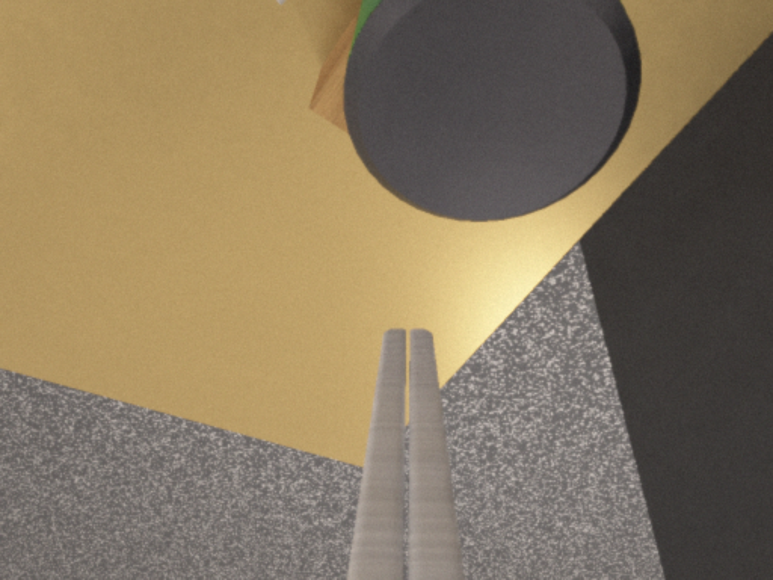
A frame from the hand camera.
I need the distance between the fingertips and the can.
=> 2.2 inches
Work out how far the gripper fingertips are from the surface at (103, 333).
=> 12.6 inches
What's the spacing between the jaw tips and the surface at (64, 171)?
=> 9.6 inches
How far must I translate sideways so my jaws align with the surface at (557, 129)?
=> Right: 1.3 inches
What forward advance puts the fingertips level with the surface at (557, 129)?
=> 1.2 inches
